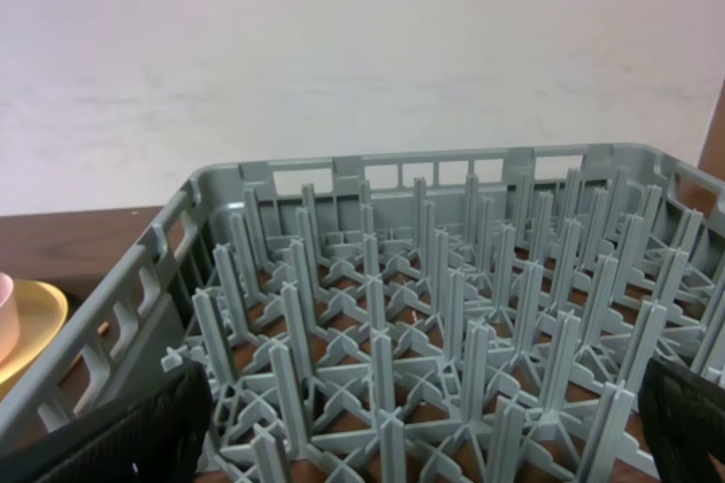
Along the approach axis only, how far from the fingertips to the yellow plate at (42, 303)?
~10 inches
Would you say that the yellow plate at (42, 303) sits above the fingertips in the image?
yes
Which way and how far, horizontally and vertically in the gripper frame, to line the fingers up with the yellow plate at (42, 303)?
left by 13 inches and down by 5 inches
